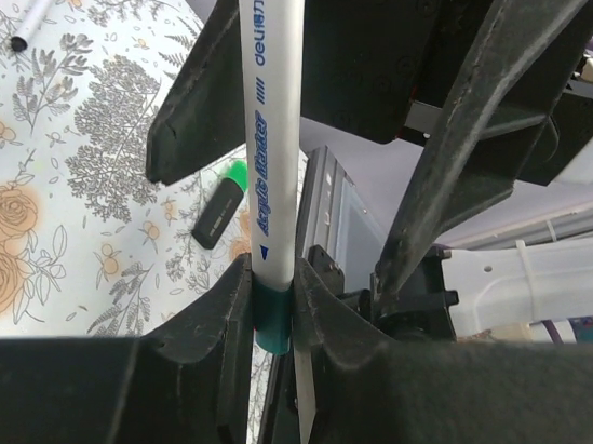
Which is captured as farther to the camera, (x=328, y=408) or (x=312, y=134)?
(x=312, y=134)

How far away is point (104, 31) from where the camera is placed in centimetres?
33.5

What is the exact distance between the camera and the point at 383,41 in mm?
137

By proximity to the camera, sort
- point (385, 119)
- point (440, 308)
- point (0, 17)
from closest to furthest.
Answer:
1. point (385, 119)
2. point (0, 17)
3. point (440, 308)

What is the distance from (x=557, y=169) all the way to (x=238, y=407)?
22.0 centimetres

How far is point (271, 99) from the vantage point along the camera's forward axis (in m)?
0.09

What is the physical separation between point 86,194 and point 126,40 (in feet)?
0.53

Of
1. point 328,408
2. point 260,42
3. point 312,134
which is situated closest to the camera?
point 328,408

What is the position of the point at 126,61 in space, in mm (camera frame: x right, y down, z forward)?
(-143, -136, 347)

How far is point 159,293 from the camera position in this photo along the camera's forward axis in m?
0.30

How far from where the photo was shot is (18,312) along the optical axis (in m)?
0.22

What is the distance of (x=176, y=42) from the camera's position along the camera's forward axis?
0.41 m

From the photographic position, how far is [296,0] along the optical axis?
0.248ft

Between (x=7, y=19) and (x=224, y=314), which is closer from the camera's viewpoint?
(x=224, y=314)

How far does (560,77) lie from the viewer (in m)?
0.13

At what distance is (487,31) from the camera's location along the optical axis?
103 millimetres

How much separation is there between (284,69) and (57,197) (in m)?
0.23

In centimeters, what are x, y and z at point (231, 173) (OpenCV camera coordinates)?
(-6.2, -4.6, 40.1)

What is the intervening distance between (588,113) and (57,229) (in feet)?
0.97

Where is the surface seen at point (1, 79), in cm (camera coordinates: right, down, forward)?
(-18.2, -8.8, 24.8)

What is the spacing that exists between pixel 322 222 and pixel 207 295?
465 mm

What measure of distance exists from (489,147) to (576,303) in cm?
26.6

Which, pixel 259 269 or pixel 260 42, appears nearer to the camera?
pixel 260 42
